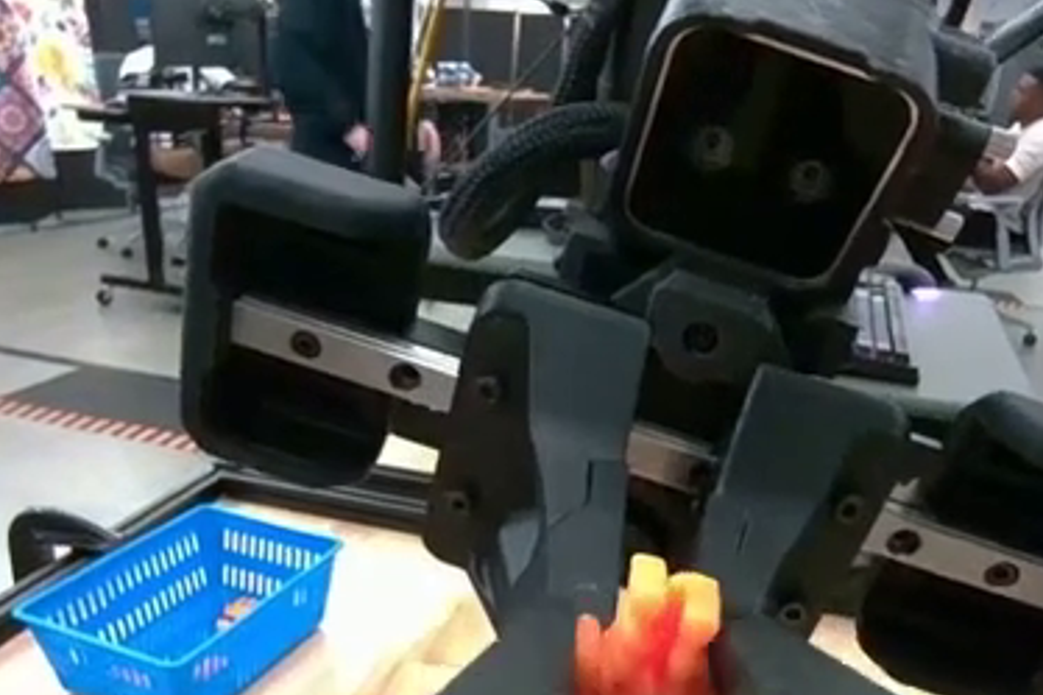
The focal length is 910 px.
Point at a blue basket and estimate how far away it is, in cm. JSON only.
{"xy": [177, 668], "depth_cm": 45.0}
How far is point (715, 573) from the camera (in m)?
0.13
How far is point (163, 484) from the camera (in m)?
2.63
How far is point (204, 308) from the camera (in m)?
0.17
